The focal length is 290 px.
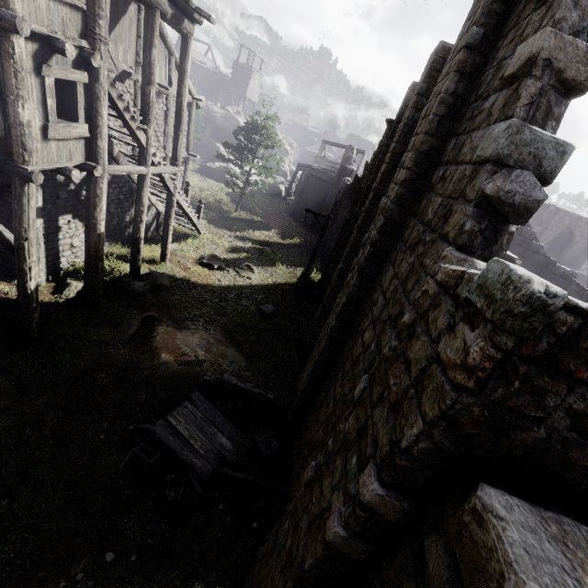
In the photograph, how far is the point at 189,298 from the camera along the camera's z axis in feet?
45.0

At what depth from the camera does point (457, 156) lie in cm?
448

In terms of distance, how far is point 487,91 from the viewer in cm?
429

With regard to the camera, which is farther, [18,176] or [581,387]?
[18,176]

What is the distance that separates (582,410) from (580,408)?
0.02 metres

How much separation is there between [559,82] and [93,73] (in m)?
10.1

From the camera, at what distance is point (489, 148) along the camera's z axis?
3.43 metres

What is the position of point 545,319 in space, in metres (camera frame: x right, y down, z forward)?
(1.28, 0.13, 1.50)

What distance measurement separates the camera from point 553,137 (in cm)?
312

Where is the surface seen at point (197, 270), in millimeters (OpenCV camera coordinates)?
(-5113, -1248, 15656)

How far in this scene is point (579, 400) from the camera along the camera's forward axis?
167cm

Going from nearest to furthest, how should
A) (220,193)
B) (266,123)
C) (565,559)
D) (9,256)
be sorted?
1. (565,559)
2. (9,256)
3. (266,123)
4. (220,193)

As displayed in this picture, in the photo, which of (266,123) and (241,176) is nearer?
(266,123)

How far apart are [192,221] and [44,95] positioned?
1005cm

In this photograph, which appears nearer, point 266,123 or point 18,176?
point 18,176

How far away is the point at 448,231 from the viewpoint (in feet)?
12.3

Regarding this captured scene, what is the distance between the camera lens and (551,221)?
28.3 m

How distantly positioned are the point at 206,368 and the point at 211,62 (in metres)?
57.3

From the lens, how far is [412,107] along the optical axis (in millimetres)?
8898

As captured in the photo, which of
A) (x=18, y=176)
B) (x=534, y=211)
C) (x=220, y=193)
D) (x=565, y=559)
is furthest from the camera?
(x=220, y=193)

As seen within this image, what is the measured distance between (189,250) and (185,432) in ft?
39.4

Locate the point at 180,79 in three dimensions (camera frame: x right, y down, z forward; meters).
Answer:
(-4.47, -8.44, 11.57)

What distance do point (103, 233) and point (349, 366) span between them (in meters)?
9.21
